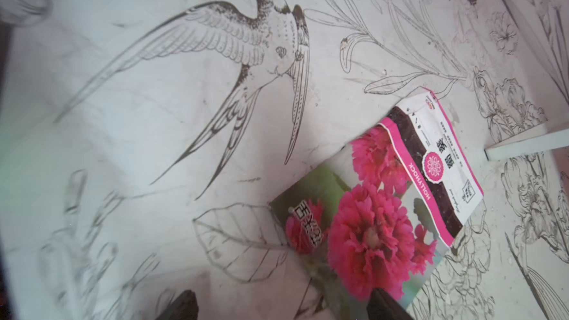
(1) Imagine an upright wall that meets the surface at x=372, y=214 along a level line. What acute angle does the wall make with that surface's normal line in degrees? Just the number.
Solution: 2
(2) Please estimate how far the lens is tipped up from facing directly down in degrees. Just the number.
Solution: 25
